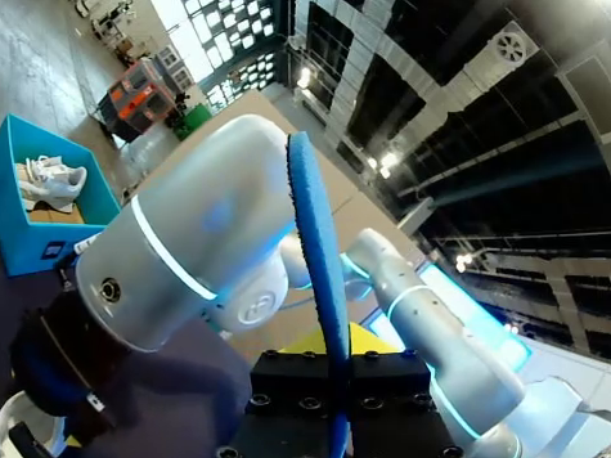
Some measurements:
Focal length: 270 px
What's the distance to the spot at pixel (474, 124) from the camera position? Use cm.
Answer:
406.7 centimeters
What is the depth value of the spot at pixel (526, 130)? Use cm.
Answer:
310.8 centimeters
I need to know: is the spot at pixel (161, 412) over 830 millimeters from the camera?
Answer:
No
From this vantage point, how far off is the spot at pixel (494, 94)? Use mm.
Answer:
3240 millimeters
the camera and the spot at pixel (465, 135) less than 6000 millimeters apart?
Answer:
Yes
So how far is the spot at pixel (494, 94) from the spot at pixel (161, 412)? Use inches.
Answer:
199.8 inches
